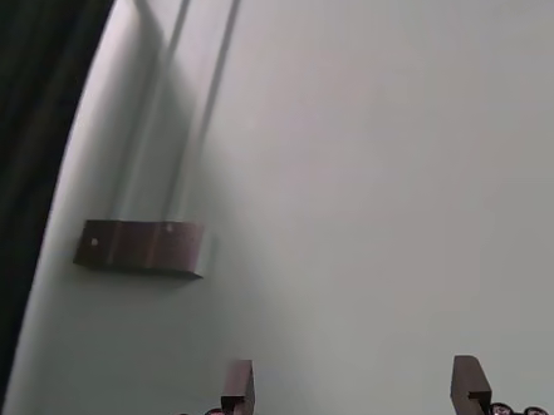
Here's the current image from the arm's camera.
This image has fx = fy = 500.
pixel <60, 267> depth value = 994mm.
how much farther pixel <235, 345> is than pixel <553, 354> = 184mm.
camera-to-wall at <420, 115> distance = 795mm.
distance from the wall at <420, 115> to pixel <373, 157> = 103mm.
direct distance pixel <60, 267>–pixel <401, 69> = 742mm.
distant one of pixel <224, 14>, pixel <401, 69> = Pixel <224, 14>.
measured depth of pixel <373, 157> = 805mm.
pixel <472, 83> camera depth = 775mm.
